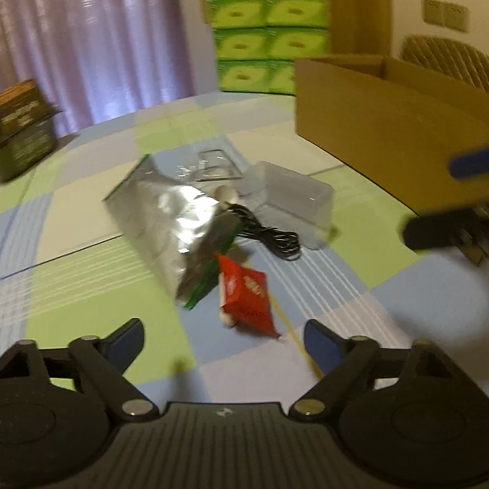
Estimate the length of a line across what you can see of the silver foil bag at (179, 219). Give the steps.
Physical size ≈ 7.9 cm
Edge pixels: (142, 259), (205, 193)
Size in pixels = √((205 − 142)² + (259 − 193)²) = 91 px
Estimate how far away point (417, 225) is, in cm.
11.8
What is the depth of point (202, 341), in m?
0.206
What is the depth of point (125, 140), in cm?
50.2
